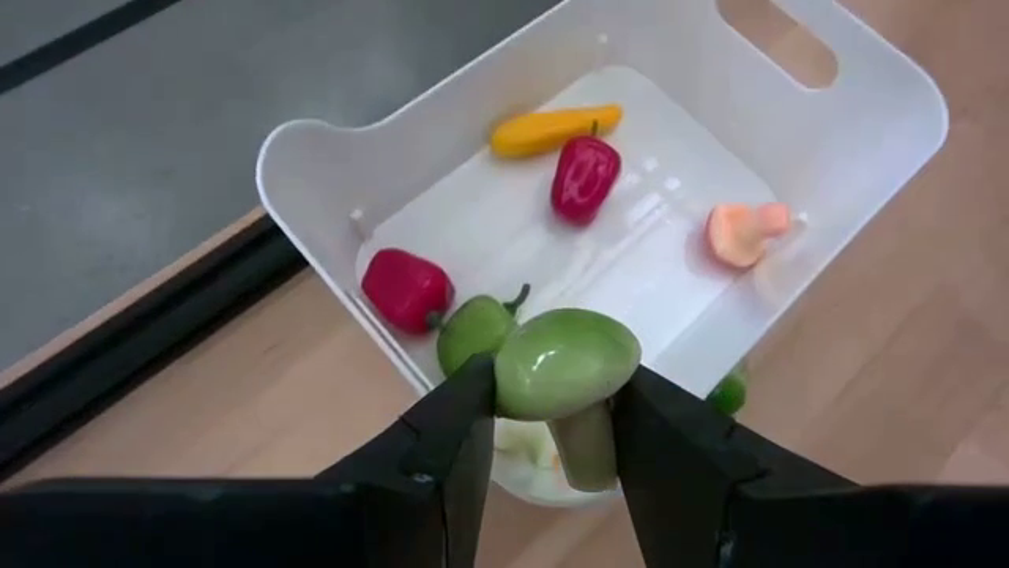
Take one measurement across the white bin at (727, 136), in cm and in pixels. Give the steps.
Real size ~ 18.9 cm
Opposite edges: (262, 198), (889, 198)
Apparent size = 889 - 262 = 627 px
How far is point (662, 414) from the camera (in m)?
0.077
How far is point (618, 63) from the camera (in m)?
0.259
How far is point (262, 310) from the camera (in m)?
0.215
